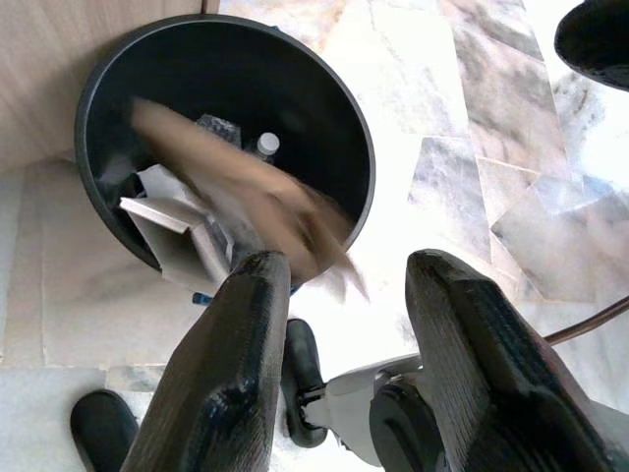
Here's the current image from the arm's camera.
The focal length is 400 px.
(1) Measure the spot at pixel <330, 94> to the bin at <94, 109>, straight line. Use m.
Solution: 0.250
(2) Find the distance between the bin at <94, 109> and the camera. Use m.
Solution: 0.353
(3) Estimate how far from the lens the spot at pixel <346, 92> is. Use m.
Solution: 0.453
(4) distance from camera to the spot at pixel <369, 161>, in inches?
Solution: 17.5
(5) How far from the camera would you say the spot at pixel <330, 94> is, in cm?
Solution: 47.0
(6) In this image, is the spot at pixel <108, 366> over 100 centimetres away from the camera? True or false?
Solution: False
